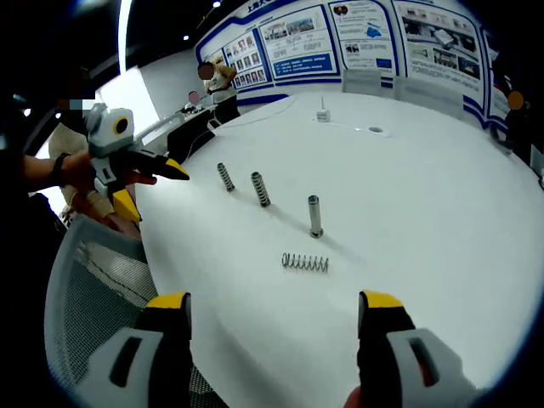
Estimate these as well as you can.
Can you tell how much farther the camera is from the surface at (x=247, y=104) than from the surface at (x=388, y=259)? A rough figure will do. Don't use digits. Three hundred four centimetres.
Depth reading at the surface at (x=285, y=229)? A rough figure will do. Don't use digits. Twenty-four centimetres.
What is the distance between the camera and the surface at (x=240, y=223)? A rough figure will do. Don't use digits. Twenty-seven centimetres.
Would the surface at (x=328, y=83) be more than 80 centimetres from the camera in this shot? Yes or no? Yes.
